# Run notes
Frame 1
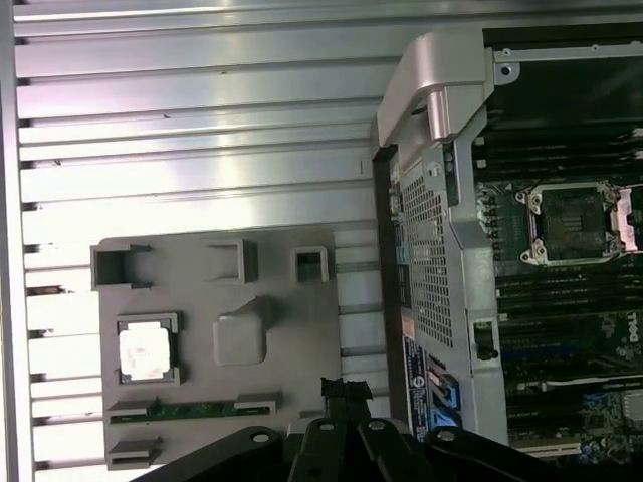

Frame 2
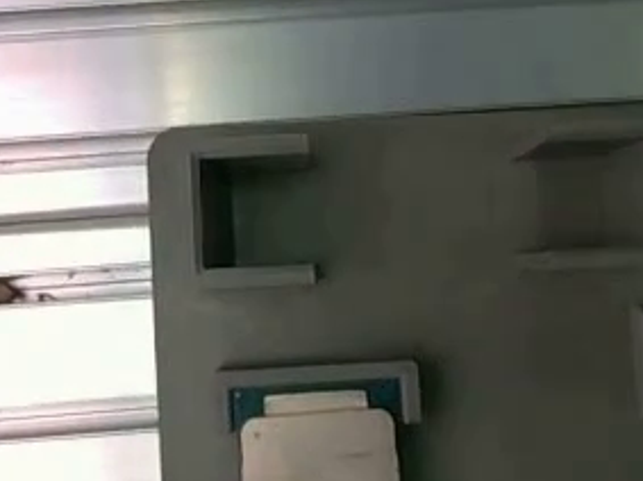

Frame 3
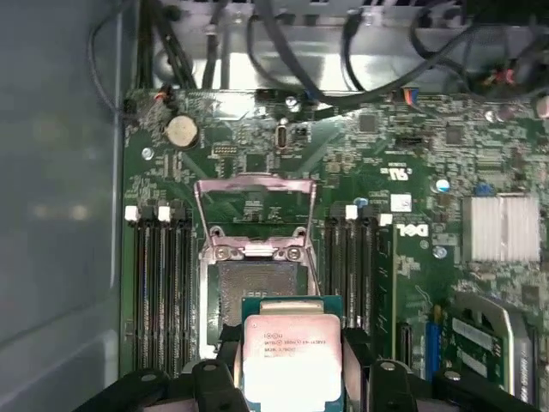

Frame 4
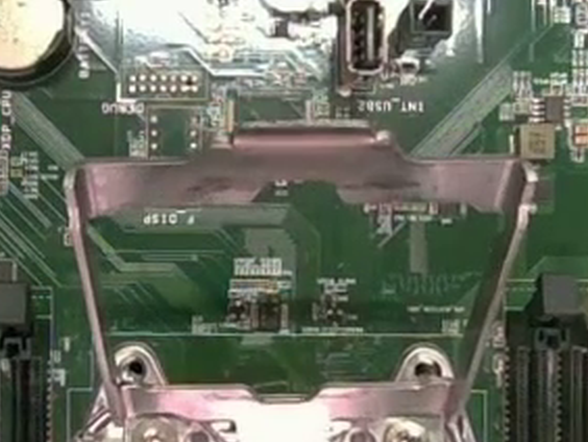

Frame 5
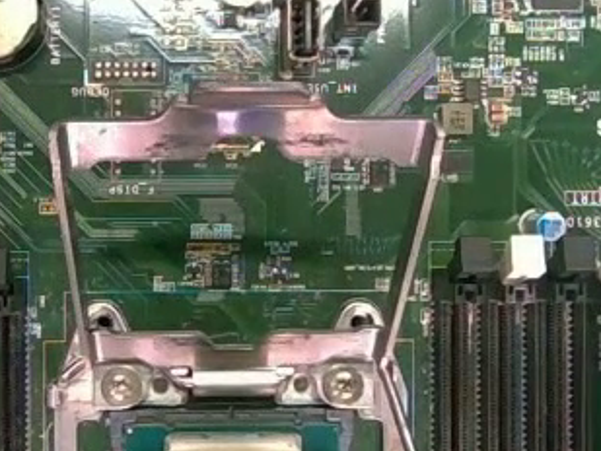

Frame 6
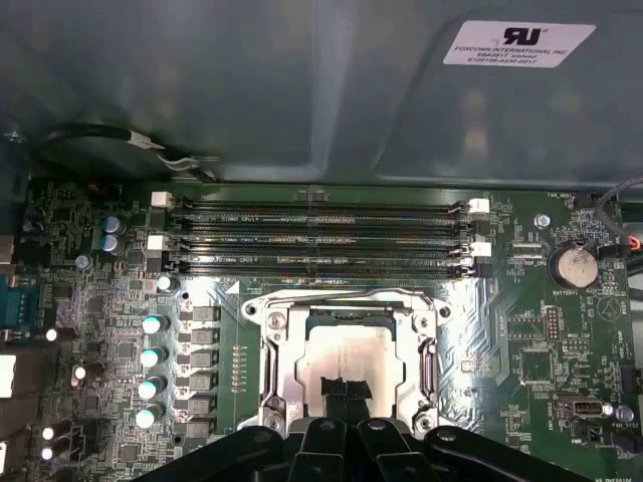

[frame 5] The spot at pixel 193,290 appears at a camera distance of 16.6 centimetres.
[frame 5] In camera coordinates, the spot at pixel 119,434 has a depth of 15.8 centimetres.
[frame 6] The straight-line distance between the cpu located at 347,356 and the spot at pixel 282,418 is 4.1 centimetres.
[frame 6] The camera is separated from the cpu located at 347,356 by 18.5 centimetres.
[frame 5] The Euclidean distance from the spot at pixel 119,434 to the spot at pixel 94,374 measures 1.4 centimetres.
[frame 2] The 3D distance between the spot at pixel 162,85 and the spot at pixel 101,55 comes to 2.0 centimetres.
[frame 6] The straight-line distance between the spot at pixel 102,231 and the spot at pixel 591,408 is 24.8 centimetres.
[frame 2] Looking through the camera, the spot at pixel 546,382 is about 26.6 centimetres away.
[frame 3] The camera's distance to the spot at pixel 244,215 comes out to 24.7 centimetres.
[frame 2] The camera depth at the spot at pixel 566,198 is 26.6 centimetres.
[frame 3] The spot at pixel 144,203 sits 24.6 centimetres from the camera.
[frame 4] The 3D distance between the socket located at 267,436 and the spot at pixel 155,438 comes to 2.1 centimetres.
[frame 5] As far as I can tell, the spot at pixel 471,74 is 17.7 centimetres from the camera.
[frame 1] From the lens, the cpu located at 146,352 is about 34.6 centimetres away.
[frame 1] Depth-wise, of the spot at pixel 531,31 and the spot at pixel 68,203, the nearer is the spot at pixel 531,31.
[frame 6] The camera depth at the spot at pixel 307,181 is 20.3 centimetres.
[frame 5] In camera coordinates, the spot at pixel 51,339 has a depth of 16.1 centimetres.
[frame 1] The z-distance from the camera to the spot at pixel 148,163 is 37.3 centimetres.
